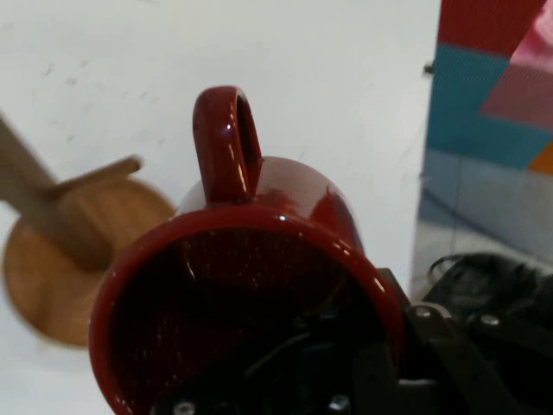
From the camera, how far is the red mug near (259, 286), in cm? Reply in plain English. About 20.3 cm.
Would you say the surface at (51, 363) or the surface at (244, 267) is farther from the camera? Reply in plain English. I think the surface at (51, 363).
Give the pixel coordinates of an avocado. There isn't an avocado in this view.
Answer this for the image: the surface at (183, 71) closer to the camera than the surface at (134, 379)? Nope
